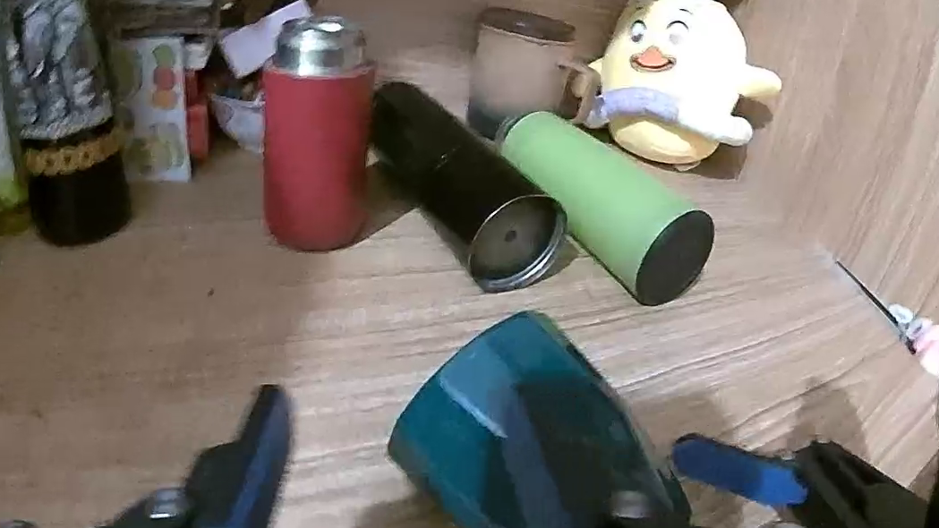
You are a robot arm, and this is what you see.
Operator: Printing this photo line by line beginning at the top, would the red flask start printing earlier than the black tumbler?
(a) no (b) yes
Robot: b
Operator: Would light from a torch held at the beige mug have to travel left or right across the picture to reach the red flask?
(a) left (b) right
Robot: a
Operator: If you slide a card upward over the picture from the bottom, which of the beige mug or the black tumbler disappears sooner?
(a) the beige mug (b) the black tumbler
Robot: b
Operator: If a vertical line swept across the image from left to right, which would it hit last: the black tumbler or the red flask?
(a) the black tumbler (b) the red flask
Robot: a
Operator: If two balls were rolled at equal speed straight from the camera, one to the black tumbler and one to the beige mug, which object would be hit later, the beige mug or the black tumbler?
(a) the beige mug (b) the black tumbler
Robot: a
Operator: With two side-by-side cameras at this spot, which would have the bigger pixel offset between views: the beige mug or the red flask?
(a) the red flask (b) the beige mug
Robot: a
